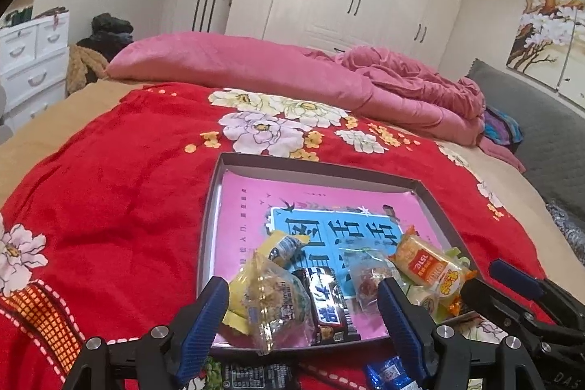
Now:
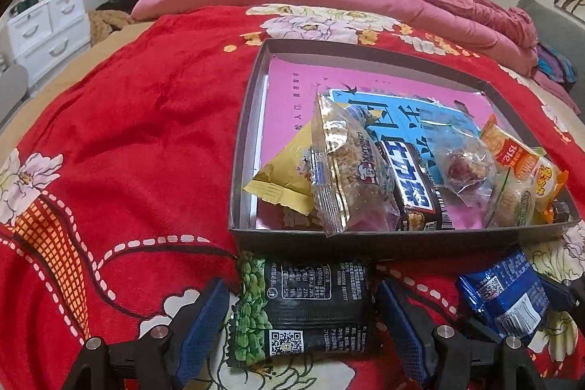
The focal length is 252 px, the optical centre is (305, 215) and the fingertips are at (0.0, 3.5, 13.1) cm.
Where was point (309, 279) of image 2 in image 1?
[249, 376]
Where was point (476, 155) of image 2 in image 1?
[383, 275]
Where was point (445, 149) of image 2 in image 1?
[359, 270]
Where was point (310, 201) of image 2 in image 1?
[249, 324]
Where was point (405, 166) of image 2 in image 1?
[322, 290]
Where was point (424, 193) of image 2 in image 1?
[334, 312]
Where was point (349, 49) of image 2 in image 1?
[292, 163]
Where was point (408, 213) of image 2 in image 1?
[321, 328]
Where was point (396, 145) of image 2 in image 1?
[317, 271]
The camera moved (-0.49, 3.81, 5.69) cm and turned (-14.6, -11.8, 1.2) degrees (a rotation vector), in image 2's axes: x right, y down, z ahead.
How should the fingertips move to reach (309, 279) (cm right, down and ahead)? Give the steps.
Match in image 1: (249, 376)
Lens distortion: too large to triangulate
Estimated depth ≈ 10.0 cm
Right of the camera = (x − centre x) × depth / focal length = (309 − 305) × 10.0 / 252 = 0.2 cm
Down from the camera = (y − centre y) × depth / focal length = (279 − 215) × 10.0 / 252 = 2.5 cm
Offset = (right, down, depth) − fingertips = (0.2, 2.5, 10.0) − (0.0, 3.5, 13.1) = (0.2, -1.0, -3.1) cm
Would closing now pinch that exact spot? maybe
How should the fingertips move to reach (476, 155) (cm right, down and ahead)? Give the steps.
Match in image 1: (383, 275)
Lens distortion: too large to triangulate
Estimated depth ≈ 13.5 cm
Right of the camera ≈ 11.3 cm
Down from the camera ≈ -4.0 cm
Offset = (right, down, depth) − fingertips = (11.3, -4.0, 13.5) − (0.0, 3.5, 13.1) = (11.3, -7.5, 0.4) cm
Would closing now pinch that exact spot? no
